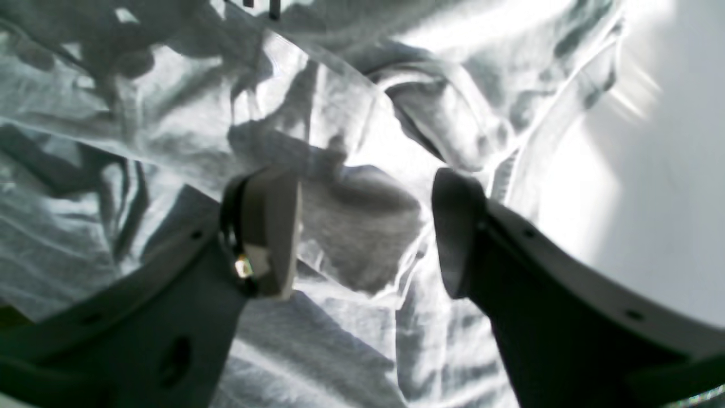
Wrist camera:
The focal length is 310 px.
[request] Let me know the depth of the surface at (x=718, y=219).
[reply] The range from the camera to the surface at (x=718, y=219) is 19.7 centimetres.
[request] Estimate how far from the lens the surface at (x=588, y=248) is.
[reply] From the viewpoint of this photo, the surface at (x=588, y=248) is 19.6 centimetres away.
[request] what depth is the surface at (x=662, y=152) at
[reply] From the lens, the surface at (x=662, y=152) is about 19.1 centimetres away.
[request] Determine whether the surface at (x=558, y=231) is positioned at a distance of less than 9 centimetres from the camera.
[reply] no
